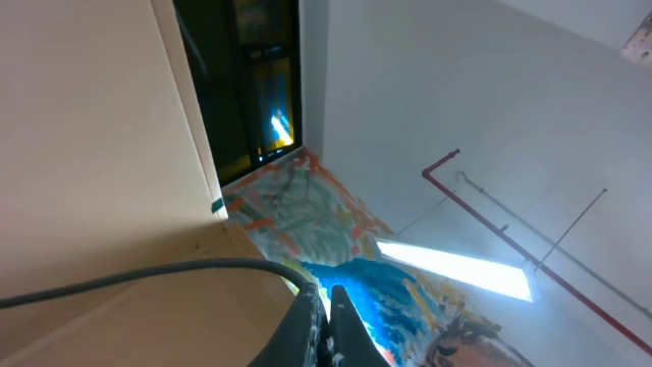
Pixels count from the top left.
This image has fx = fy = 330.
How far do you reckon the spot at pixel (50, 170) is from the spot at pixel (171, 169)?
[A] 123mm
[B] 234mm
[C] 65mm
[B]
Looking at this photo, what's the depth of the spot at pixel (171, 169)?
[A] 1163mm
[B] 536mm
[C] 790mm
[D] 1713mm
[C]
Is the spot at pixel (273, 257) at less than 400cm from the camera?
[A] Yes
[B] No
[A]
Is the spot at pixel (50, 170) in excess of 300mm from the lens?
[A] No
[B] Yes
[B]
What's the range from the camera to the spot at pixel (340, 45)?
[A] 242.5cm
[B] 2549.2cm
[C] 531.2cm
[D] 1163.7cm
[A]
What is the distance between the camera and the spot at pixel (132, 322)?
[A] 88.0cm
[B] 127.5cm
[A]
